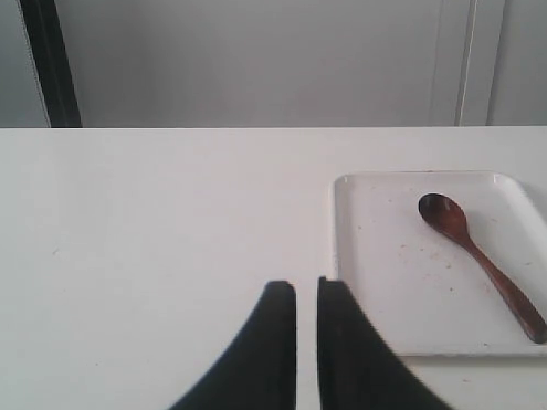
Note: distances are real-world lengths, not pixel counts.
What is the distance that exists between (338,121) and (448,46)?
261mm

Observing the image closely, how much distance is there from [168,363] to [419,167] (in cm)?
33.7

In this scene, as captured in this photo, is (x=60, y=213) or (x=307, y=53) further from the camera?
(x=307, y=53)

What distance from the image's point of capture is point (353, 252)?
454 mm

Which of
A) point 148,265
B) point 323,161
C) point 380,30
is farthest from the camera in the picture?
point 380,30

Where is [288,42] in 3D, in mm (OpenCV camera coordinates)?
(30, -319, 1051)

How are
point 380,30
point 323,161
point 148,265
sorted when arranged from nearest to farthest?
point 148,265, point 323,161, point 380,30

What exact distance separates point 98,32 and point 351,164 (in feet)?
2.32

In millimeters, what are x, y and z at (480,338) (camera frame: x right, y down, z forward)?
(140, 90, 369)

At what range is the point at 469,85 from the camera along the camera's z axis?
107.4 centimetres

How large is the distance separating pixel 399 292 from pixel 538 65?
0.83 metres

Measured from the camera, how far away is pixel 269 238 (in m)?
0.48

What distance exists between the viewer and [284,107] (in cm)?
112.8

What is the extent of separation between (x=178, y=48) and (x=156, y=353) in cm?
81.6

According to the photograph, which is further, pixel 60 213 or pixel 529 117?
pixel 529 117

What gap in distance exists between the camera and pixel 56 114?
3.639ft

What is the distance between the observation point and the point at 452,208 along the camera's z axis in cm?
47.4

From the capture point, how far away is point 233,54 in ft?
3.52

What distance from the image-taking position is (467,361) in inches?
13.95

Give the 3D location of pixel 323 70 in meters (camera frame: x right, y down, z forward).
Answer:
(0.099, -0.270, 1.071)

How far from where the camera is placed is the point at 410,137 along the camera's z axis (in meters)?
0.64

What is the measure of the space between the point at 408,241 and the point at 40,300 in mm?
297
